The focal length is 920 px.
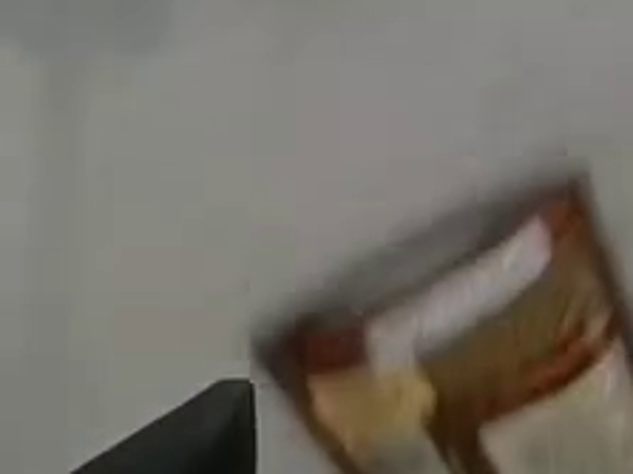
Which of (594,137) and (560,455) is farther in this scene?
(560,455)

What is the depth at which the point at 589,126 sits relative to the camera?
0.639ft

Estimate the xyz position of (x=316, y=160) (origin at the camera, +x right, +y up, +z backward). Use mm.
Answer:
(0, 15, -184)

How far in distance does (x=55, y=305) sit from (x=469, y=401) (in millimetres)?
92

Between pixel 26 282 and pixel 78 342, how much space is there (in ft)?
0.056

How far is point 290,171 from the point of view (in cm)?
18.4

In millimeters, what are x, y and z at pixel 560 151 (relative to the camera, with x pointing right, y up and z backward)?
(53, 18, -196)

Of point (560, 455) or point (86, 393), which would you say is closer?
point (86, 393)

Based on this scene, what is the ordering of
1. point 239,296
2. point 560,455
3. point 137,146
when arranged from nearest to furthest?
point 137,146 < point 239,296 < point 560,455

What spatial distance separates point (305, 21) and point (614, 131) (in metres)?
0.074

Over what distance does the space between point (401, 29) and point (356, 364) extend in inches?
2.82

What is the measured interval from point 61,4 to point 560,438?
148 millimetres

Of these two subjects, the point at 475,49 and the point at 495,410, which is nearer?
the point at 475,49

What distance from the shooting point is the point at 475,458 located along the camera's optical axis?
214 millimetres

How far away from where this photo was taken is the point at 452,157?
0.626ft

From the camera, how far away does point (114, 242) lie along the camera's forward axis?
18.2 cm

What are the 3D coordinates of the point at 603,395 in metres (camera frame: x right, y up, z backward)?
(0.069, -0.038, -0.216)

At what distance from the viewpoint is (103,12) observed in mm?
161

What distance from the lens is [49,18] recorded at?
0.524ft

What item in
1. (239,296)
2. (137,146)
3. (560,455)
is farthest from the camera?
(560,455)

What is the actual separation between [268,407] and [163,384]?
1.00 inches

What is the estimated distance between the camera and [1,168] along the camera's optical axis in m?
0.170

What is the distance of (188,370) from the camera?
0.201m
